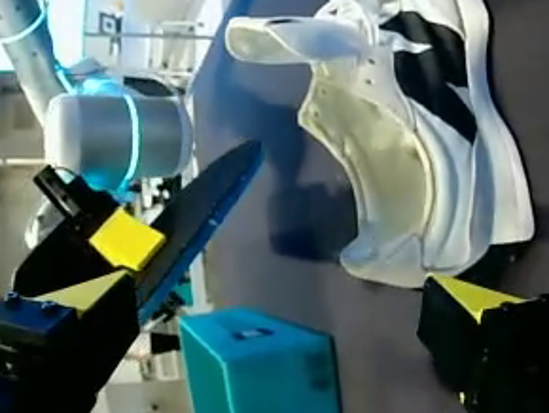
Which is the closer of the two, the surface at (233, 131) or the surface at (284, 203)? The surface at (284, 203)
distance camera the shoe at (417, 120) 0.208 metres
Please tell me the depth of the surface at (283, 271) as seen from the camera. 0.616 metres
How far from the surface at (283, 271) is the shoe at (417, 120)? 0.439 metres
Distance of the surface at (392, 82) from the lens? 0.215 metres
Tell me the distance between the surface at (392, 82) and the surface at (284, 203). 0.385 metres
